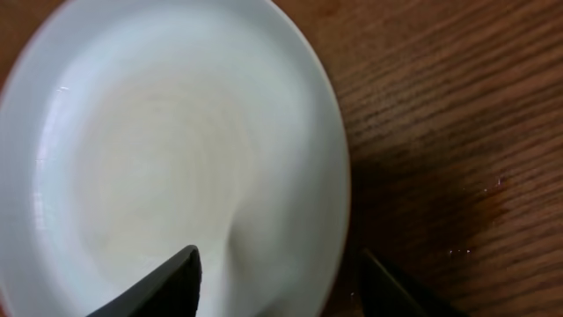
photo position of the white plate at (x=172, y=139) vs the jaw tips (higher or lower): Higher.
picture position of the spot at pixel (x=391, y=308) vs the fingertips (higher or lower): Lower.
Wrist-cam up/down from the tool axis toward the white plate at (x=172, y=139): Up.
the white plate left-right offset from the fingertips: 0.051 m to the left.
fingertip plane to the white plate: 0.056 m.
